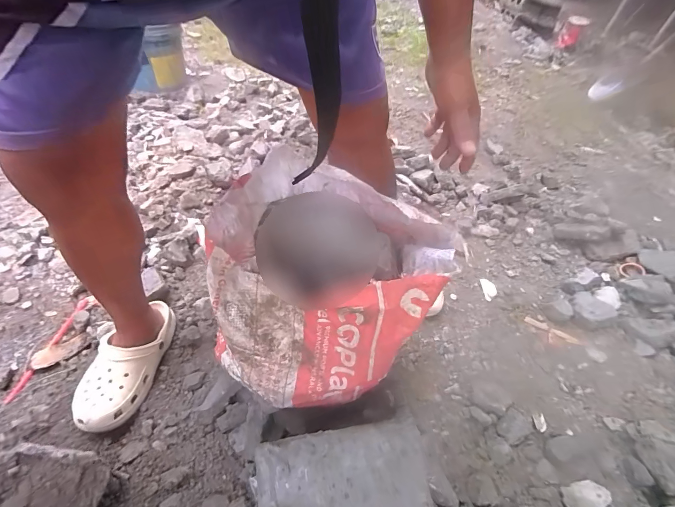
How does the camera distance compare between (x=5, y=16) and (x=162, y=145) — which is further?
(x=162, y=145)

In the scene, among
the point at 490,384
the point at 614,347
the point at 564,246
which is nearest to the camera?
the point at 490,384

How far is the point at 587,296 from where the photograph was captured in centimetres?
96.2

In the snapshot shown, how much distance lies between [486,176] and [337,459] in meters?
1.278

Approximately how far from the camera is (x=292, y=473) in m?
0.404

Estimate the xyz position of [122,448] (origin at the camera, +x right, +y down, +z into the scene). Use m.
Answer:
(-0.401, 0.365, 0.612)

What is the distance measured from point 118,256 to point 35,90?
27.4 cm

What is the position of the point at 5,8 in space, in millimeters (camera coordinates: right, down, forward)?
(-322, -237, 340)

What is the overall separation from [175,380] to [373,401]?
1.423ft

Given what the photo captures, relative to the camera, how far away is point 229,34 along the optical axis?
520 mm

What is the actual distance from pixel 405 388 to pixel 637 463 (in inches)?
18.29

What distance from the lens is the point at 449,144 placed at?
528 millimetres

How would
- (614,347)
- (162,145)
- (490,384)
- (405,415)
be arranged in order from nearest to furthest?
(405,415)
(490,384)
(614,347)
(162,145)

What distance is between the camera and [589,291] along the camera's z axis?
3.195 ft

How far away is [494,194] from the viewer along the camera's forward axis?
122.9cm

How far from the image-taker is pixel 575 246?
1.132 m

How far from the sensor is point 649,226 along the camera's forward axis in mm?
1316

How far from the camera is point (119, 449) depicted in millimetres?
611

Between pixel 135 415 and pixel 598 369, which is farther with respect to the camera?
pixel 598 369

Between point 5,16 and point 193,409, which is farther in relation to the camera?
point 193,409

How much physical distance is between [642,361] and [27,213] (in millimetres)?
1717

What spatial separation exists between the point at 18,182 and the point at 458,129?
1.758ft

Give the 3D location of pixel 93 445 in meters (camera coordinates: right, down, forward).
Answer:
(-0.461, 0.365, 0.620)
